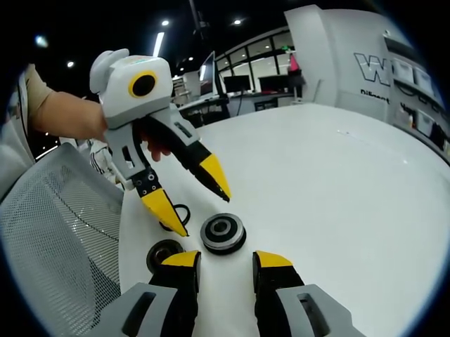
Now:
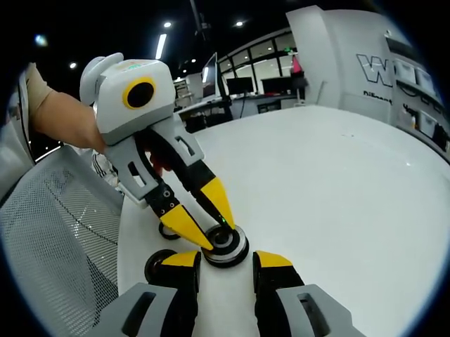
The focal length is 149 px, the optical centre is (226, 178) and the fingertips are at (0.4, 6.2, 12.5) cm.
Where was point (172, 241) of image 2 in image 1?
[170, 232]
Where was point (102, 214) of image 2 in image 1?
[102, 210]
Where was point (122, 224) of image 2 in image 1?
[123, 219]
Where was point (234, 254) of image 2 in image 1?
[231, 242]
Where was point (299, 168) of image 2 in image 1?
[295, 163]
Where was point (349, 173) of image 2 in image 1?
[344, 169]
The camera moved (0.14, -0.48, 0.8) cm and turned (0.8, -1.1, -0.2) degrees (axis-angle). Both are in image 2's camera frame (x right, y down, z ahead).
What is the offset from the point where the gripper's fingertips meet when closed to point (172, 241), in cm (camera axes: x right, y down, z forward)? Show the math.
Match in image 1: (170, 232)
Lens distortion: too large to triangulate
Depth ≈ 15.1 cm
Right of the camera ≈ -6.1 cm
Down from the camera ≈ 7.2 cm
Offset = (right, down, depth) - fingertips = (-6.1, 7.2, 15.1) - (0.4, 6.2, 12.5) = (-6.5, 1.0, 2.6) cm
Between the fingers? no
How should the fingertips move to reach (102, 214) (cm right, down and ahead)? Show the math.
Match in image 1: (102, 210)
Lens distortion: too large to triangulate
Depth ≈ 19.5 cm
Right of the camera ≈ -22.6 cm
Down from the camera ≈ 6.6 cm
Offset = (right, down, depth) - fingertips = (-22.6, 6.6, 19.5) - (0.4, 6.2, 12.5) = (-23.0, 0.4, 7.0) cm
Between the fingers? no
